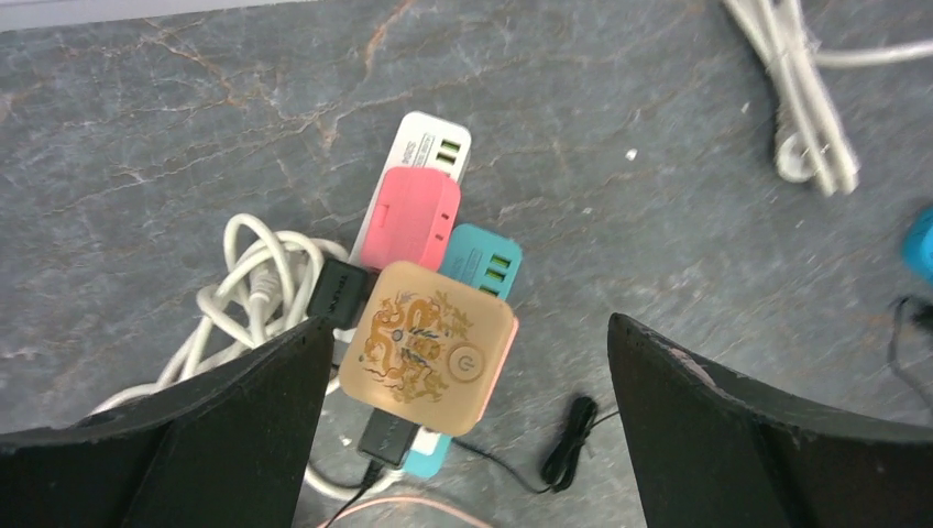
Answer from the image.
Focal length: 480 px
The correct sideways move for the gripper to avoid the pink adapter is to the right.
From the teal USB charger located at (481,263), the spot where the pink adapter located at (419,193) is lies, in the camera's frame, 0.036 m to the left, 0.041 m up and 0.031 m back.
